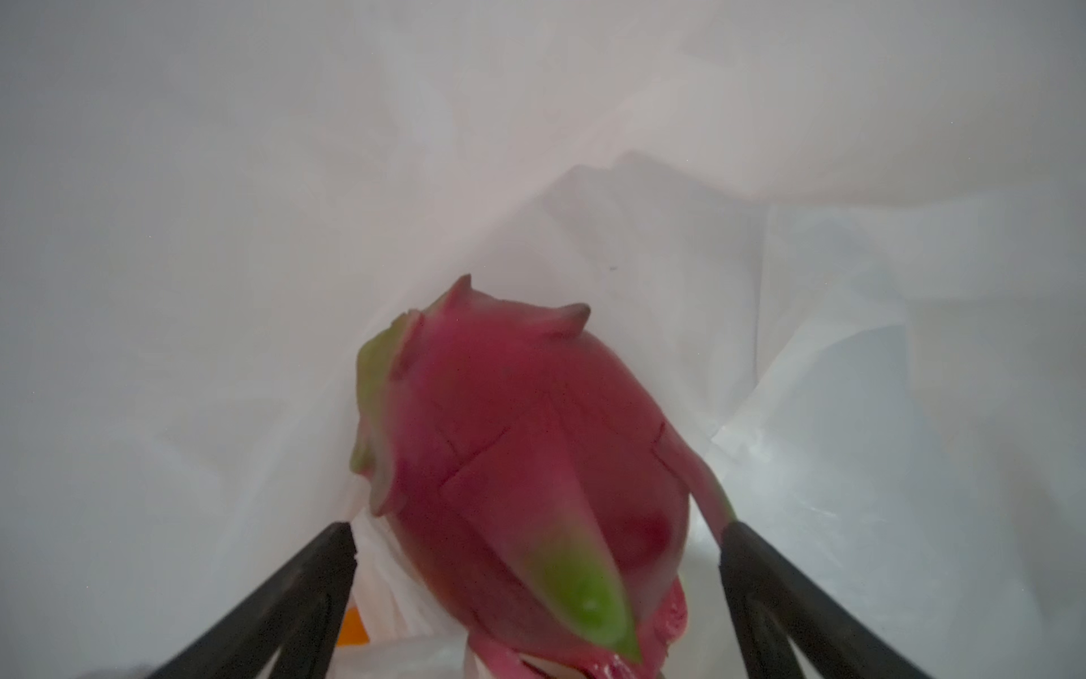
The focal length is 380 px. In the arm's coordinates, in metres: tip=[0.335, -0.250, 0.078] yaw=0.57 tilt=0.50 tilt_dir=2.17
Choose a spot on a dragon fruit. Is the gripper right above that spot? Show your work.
Dragon fruit: at (570, 602)
Going straight down, the gripper lands at: (534, 550)
Error right in the picture ≈ 0.007 m
Error up in the picture ≈ 0.000 m
Picture right, in the arm's axes = (cos(yaw), sin(yaw)) = (cos(0.57), sin(0.57)) = (0.842, 0.540)
Picture up, in the arm's axes = (-sin(yaw), cos(yaw)) = (-0.540, 0.842)
Move = error right × picture right + error up × picture up = 0.007 × (0.842, 0.540) + 0.000 × (-0.540, 0.842) = (0.006, 0.004) m
Target = tip + move = (0.335, -0.250) + (0.006, 0.004) = (0.341, -0.246) m
Distance to move = √(0.006² + 0.004²) = 0.007 m
Lined up (within 0.02 m)? 0.007 < 0.02, so yes
